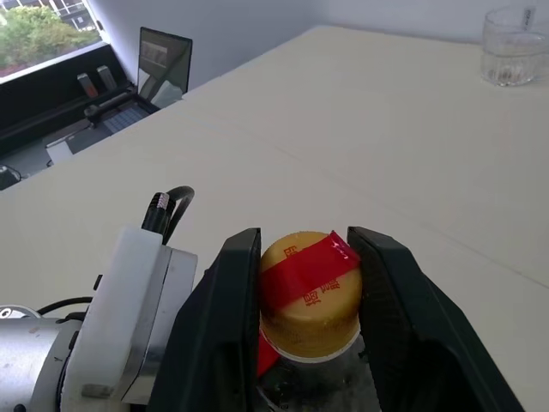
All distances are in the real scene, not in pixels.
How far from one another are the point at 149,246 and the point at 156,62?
1.007 metres

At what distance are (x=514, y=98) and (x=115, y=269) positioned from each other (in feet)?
1.840

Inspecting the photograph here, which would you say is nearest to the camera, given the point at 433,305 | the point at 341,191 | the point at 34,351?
the point at 433,305

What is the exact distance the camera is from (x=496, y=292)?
0.269m

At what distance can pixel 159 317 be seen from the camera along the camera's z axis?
0.330ft

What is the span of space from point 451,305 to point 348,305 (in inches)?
0.88

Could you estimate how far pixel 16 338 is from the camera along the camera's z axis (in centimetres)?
13.7

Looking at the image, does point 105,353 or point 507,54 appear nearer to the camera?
point 105,353

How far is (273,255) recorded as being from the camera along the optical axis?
3.54 inches

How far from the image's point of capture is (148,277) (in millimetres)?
102

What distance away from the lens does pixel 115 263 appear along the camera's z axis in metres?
0.102

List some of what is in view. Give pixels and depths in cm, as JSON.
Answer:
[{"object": "yellow-and-red cap", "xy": [309, 287], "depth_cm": 8.1}]

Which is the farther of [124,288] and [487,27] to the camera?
[487,27]

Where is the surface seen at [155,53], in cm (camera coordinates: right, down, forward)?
(-32.7, -43.6, 97.1)

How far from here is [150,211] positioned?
0.139m

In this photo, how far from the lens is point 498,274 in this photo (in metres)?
0.280

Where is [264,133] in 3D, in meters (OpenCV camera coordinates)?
(-0.008, -0.113, 0.536)

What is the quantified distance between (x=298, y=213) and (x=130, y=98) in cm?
86.9
